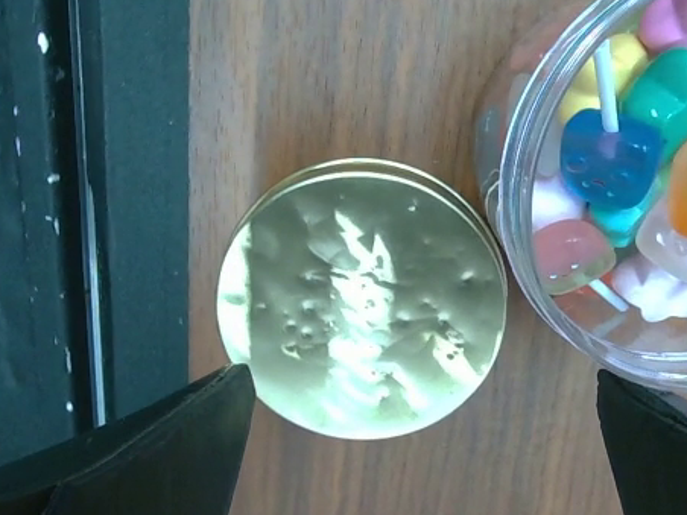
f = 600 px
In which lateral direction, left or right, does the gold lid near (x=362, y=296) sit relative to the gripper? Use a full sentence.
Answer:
Relative to the gripper, the gold lid near (x=362, y=296) is on the left.
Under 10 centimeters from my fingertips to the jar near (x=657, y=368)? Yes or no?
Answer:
Yes.
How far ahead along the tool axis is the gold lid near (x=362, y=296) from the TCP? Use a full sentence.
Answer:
Along where the gripper points, the separation between its tips and the gold lid near (x=362, y=296) is 2.9 centimeters.
